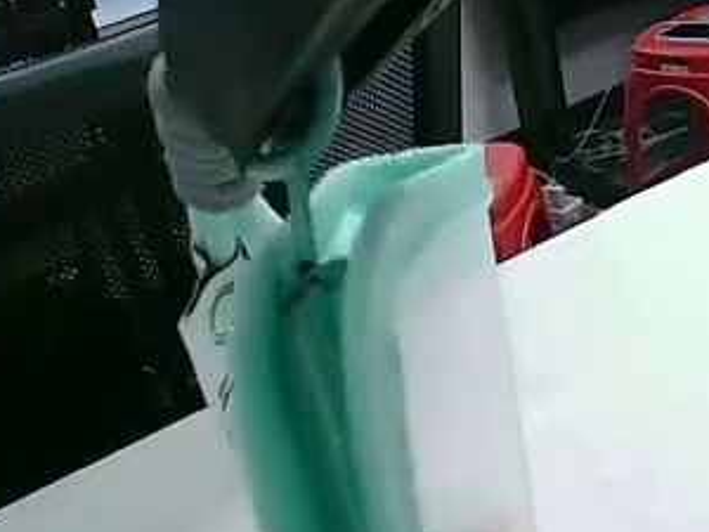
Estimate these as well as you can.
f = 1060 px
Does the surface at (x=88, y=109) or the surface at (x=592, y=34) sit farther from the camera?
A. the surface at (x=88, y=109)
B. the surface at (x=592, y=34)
B
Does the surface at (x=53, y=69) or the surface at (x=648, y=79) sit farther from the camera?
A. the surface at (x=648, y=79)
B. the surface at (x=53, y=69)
A
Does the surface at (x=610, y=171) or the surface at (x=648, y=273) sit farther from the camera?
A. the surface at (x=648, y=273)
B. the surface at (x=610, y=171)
B
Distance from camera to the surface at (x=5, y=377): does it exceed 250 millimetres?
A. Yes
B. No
A
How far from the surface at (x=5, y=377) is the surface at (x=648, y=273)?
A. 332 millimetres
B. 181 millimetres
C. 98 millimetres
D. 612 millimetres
A
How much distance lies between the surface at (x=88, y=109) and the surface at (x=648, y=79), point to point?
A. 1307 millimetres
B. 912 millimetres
A
